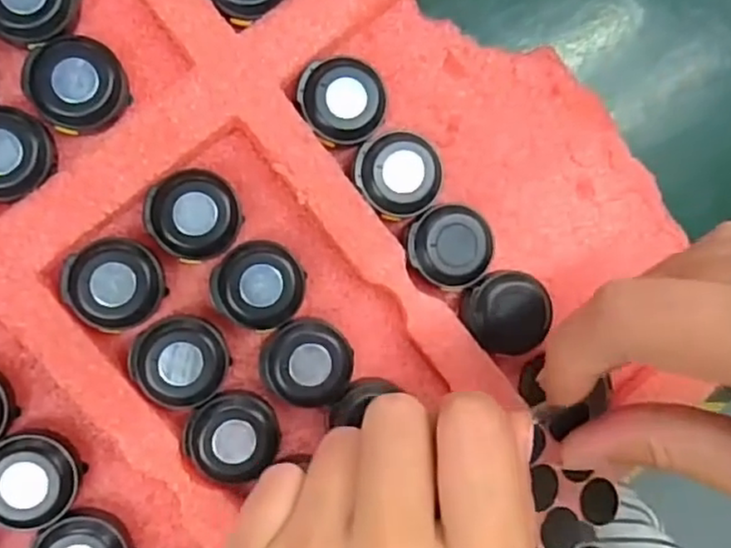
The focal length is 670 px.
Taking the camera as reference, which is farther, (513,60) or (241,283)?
(513,60)

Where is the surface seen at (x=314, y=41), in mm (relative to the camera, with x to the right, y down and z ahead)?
(-17, -78, 222)

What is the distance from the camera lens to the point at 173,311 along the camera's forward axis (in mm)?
223

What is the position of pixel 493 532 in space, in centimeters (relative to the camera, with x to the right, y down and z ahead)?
(2.9, 5.8, 15.2)

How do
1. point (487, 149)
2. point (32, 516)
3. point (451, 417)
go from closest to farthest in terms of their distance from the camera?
point (451, 417) < point (32, 516) < point (487, 149)

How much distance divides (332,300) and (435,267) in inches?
1.48

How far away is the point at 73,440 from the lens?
21.7cm

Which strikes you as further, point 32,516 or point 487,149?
point 487,149

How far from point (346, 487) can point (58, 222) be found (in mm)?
121

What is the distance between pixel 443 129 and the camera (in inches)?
9.53

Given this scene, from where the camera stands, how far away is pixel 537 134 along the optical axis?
25.0 centimetres

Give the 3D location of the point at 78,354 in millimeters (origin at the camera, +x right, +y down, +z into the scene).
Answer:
(-91, 25, 207)

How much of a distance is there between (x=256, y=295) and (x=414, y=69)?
9.9 centimetres

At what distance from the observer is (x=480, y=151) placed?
0.805 feet

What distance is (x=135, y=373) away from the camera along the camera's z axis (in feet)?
0.69

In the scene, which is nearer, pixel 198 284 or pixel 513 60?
pixel 198 284

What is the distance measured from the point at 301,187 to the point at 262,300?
4.0cm

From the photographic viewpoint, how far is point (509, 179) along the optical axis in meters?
0.25

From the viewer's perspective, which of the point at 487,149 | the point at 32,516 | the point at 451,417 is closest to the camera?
the point at 451,417

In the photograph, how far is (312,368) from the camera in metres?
0.22

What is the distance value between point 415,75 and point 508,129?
0.131ft

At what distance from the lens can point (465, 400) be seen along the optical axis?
0.17 m

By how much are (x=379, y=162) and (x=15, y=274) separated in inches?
4.80
